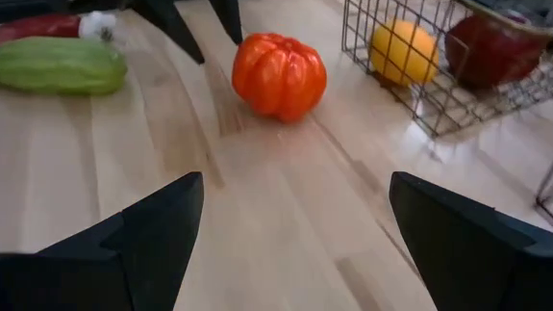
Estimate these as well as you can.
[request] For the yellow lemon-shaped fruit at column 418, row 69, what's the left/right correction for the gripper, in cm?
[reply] 12.4 right
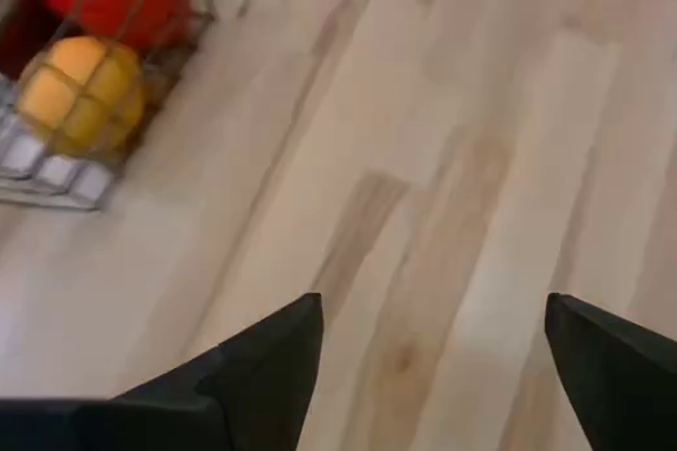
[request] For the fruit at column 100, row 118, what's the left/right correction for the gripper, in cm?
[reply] 18.4 left
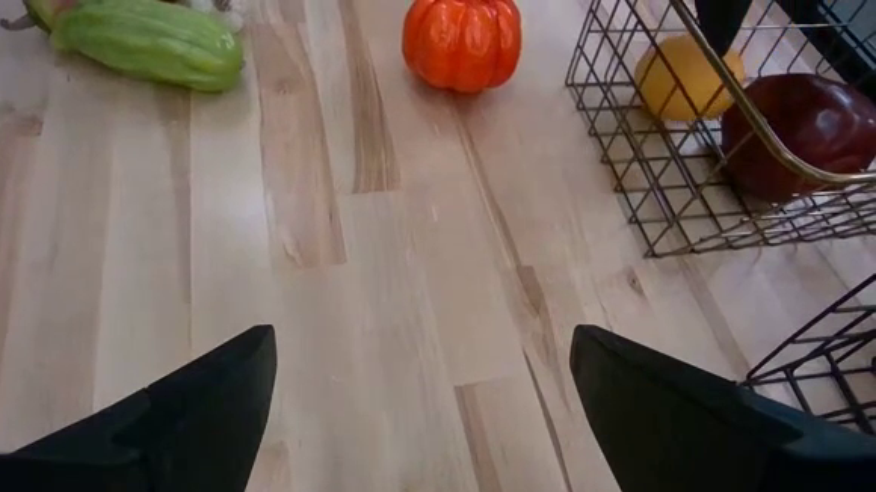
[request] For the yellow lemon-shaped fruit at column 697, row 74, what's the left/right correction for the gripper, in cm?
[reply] 17.3 right
